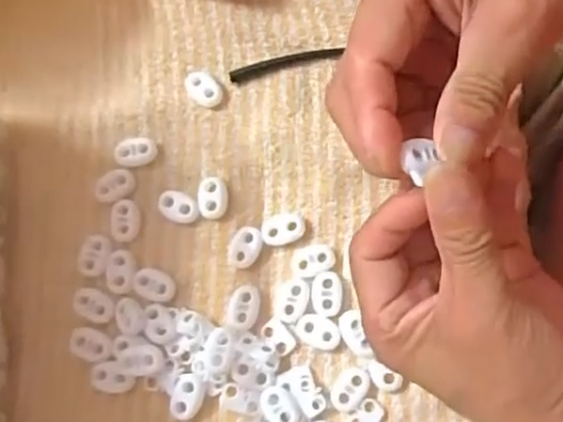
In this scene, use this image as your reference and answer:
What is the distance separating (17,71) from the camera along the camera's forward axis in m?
0.411

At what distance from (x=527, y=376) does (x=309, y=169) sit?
17.1cm

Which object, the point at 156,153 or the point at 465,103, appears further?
the point at 156,153

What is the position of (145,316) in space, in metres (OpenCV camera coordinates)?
(-0.068, 0.053, 0.356)

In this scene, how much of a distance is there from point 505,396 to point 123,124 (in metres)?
0.251

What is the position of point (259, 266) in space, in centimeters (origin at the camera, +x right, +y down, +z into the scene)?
(-1.0, 2.9, 35.7)

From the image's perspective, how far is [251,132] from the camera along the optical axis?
14.68 inches

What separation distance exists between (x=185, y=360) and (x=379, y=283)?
0.130m

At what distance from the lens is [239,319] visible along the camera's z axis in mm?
348

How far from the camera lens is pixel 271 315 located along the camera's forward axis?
35.0 centimetres

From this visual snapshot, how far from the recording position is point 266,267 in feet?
1.170

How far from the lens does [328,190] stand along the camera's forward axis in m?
0.359

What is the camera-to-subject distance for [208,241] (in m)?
0.366

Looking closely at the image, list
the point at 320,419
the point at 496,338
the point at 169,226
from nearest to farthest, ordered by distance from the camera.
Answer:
the point at 496,338
the point at 320,419
the point at 169,226

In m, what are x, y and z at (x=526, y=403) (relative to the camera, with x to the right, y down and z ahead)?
(0.088, 0.069, 0.234)

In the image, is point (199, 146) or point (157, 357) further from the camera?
point (199, 146)

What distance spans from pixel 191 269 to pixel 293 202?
0.210 feet

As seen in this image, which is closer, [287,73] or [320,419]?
[320,419]

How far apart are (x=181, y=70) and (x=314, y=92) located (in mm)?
77

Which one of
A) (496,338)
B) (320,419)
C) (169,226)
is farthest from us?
(169,226)

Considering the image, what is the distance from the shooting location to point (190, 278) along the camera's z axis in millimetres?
364

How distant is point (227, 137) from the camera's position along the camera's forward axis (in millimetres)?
375
